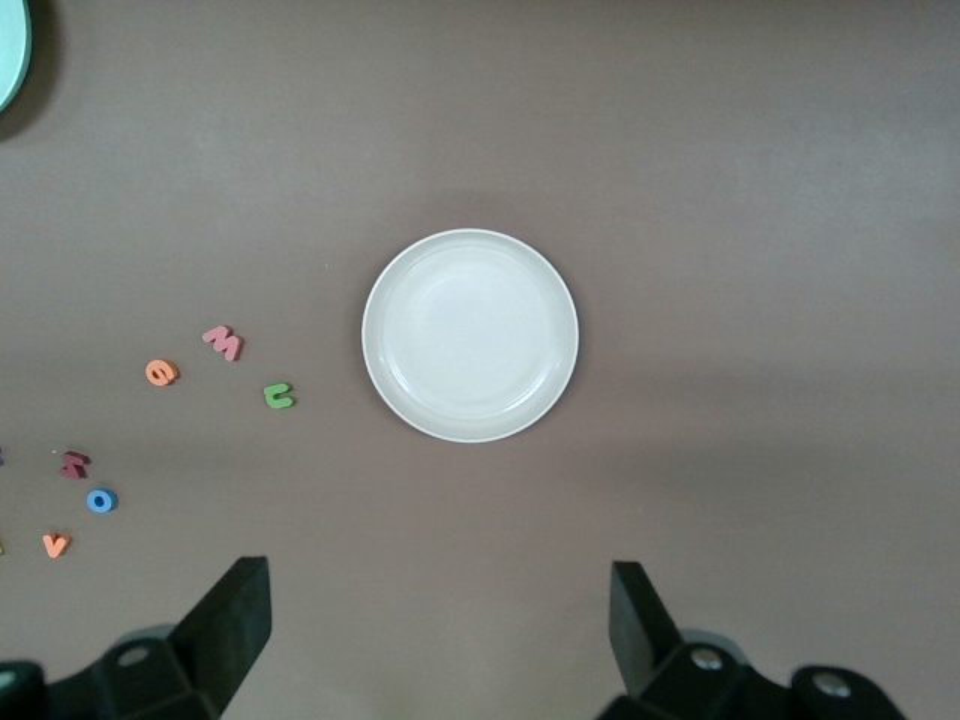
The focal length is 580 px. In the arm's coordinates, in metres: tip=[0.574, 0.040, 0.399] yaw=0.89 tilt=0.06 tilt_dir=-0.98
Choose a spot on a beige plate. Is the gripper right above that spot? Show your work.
Beige plate: at (471, 336)
Where the gripper would land: (475, 353)
Gap right in the picture ≈ -0.003 m
Gap up in the picture ≈ 0.017 m
Picture right, in the arm's axes = (cos(yaw), sin(yaw)) = (cos(0.89), sin(0.89)) = (0.629, 0.777)
Picture up, in the arm's axes = (-sin(yaw), cos(yaw)) = (-0.777, 0.629)
Move = gap right × picture right + gap up × picture up = -0.003 × (0.629, 0.777) + 0.017 × (-0.777, 0.629) = (-0.015, 0.008) m
Goal = tip + move = (0.574, 0.040) + (-0.015, 0.008) = (0.559, 0.048) m
Length of the move = √((-0.015)² + 0.008²) = 0.017 m
Lined up (within 0.02 m)? 0.017 < 0.02, so yes
